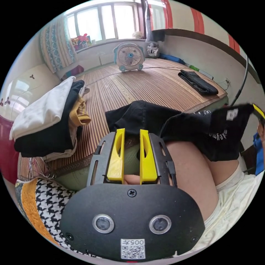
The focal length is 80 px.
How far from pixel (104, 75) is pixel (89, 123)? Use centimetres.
73.9 centimetres
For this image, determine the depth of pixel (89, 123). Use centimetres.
35.4 centimetres
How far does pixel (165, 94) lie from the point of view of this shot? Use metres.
0.435 metres
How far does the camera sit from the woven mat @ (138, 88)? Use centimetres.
48.3 centimetres
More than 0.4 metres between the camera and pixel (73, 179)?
No
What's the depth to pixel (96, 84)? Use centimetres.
60.6 centimetres
